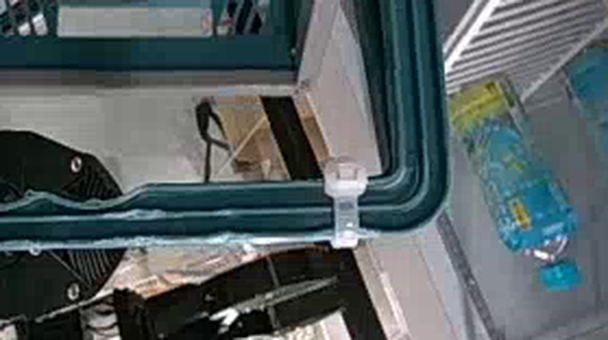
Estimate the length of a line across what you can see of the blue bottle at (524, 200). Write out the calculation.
True size ≈ 20.4 cm
Opposite edges: (469, 88), (569, 289)
Size in the image = sqrt((569 - 469)^2 + (289 - 88)^2) = 225 px
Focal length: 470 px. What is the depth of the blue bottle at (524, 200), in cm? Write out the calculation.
Depth = focal length * true size / size in the image = 470 * 20.4 / 225 = 42.6 cm
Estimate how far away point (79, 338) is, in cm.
38.0
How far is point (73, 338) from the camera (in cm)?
37.9
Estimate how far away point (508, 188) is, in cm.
42.5
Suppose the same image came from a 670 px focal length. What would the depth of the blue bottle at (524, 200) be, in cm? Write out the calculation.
Depth = focal length * true size / size in the image = 670 * 20.4 / 225 = 60.7 cm
